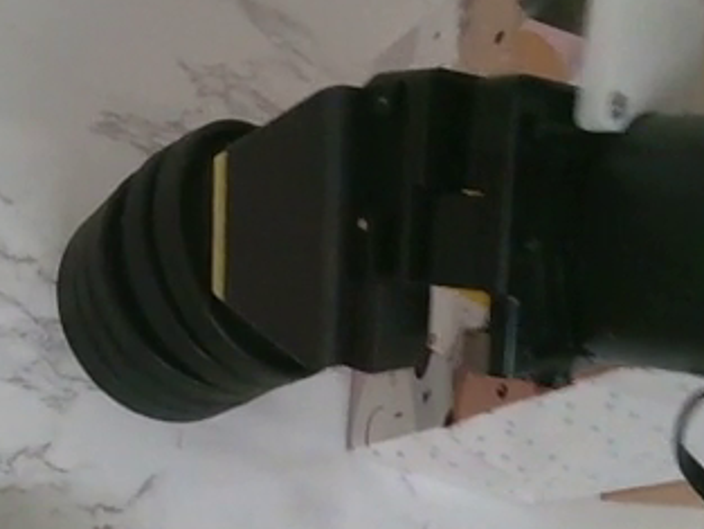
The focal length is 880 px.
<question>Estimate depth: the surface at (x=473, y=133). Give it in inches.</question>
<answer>7 in</answer>
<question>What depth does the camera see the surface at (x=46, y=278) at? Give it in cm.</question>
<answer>31 cm</answer>
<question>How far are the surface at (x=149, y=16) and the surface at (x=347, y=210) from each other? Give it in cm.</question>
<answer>23 cm</answer>
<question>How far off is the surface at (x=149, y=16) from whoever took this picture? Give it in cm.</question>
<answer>38 cm</answer>
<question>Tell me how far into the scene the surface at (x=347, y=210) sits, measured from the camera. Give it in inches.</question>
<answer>7 in</answer>
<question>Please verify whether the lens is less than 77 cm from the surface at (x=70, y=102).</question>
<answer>yes</answer>
